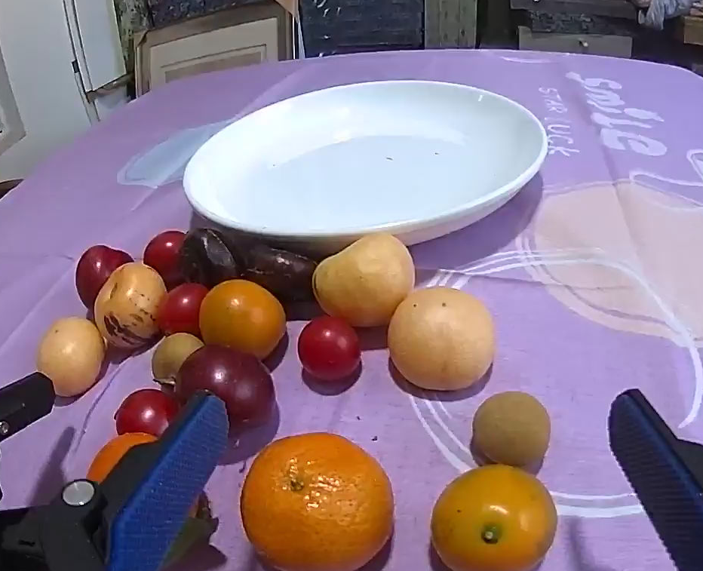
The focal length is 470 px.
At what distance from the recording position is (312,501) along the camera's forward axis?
0.119 meters

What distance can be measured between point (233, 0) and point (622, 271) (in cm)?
159.4

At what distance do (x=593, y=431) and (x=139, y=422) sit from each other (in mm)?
177

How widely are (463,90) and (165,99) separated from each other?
0.515 metres

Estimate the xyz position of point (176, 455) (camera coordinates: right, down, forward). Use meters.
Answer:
(-0.036, 0.034, 0.084)

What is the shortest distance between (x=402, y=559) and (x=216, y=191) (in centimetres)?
26.2

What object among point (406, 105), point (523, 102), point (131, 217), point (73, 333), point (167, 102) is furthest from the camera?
point (167, 102)

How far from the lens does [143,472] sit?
0.248ft

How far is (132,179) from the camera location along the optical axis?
419mm

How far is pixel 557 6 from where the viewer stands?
3.438ft

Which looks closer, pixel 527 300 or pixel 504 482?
pixel 504 482

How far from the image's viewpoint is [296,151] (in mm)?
378

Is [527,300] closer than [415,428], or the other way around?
[415,428]

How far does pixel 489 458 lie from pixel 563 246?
0.475ft

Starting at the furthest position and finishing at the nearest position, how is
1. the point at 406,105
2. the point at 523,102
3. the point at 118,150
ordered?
the point at 118,150 → the point at 523,102 → the point at 406,105

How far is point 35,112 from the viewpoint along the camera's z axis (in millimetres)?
1144

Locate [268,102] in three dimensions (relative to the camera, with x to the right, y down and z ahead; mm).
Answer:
(-106, -222, 532)

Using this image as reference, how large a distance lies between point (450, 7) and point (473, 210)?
4.138 feet

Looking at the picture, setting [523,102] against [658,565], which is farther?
[523,102]

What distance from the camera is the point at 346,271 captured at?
0.641 feet

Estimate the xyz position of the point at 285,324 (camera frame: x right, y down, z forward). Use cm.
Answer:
(-3.1, 1.8, 21.2)

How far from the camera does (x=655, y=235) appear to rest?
23.7 centimetres

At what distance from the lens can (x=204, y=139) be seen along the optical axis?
1.544ft
